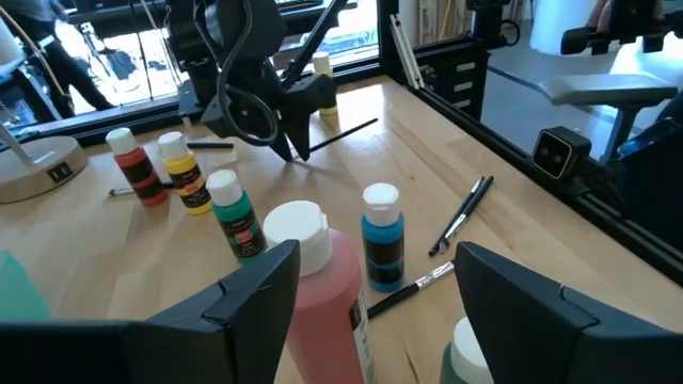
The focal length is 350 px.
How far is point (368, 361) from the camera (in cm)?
20.1
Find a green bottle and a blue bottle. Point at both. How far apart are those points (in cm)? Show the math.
Green bottle: at (233, 209), depth ≈ 30.5 cm
Blue bottle: at (382, 218), depth ≈ 25.5 cm
Gap in the image plane ≈ 12.7 cm
Depth gap = 30.5 - 25.5 = 5.0 cm
Straight-line distance = √(gap in the image plane² + depth gap²) = √(12.7² + 5.0²) = 13.6 cm
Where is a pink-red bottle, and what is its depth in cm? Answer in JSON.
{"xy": [328, 341], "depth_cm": 16.4}
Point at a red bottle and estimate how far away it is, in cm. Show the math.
Pixel: (131, 158)
Edge pixels: (114, 130), (160, 204)
Apparent size = √((160 - 114)² + (204 - 130)²) = 87 px
Physical size ≈ 10.5 cm
Depth = focal length × physical size / apparent size = 350 × 10.5 / 87 = 42.2 cm
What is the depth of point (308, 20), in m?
1.026
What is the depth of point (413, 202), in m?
0.397
